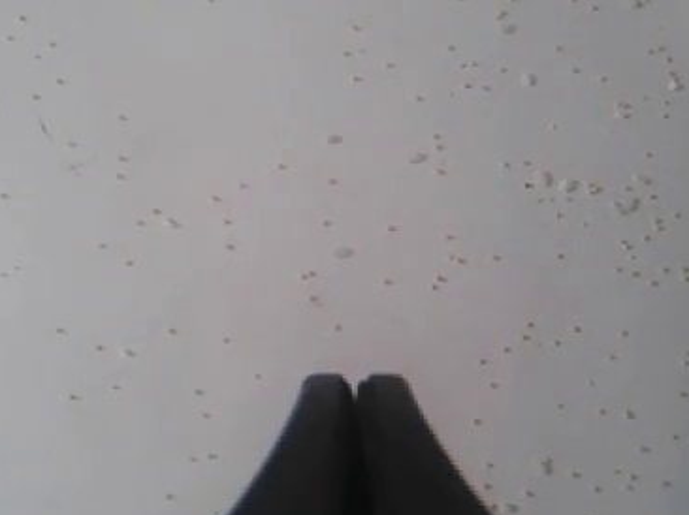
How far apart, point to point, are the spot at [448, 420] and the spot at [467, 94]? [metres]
0.107 metres.
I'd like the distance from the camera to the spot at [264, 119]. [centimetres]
30.1 centimetres.
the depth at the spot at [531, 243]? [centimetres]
30.7 centimetres.
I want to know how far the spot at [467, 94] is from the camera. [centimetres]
30.6 centimetres.
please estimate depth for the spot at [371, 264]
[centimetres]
30.3 centimetres.
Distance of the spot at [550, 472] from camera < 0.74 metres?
Yes.
